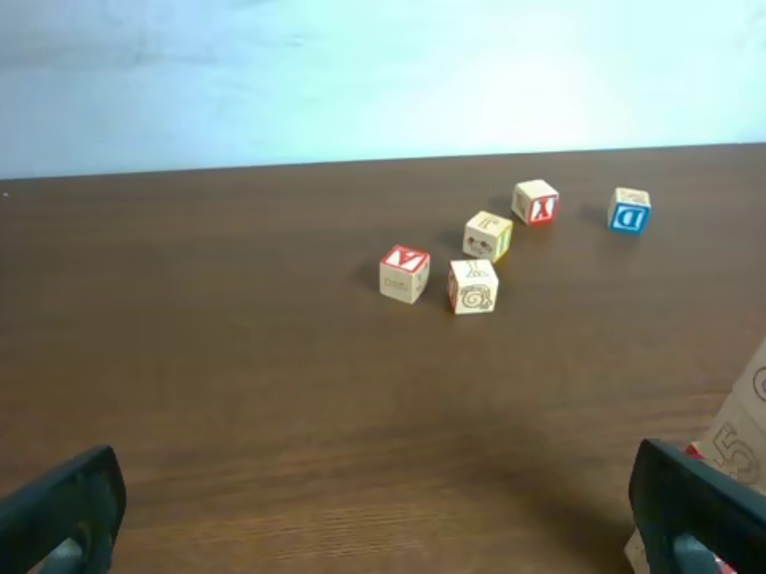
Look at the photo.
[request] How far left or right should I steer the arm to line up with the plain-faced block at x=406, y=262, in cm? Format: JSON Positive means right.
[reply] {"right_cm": 1.9}
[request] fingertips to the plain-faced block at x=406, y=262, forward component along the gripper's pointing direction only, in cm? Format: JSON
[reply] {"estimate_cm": 29.6}
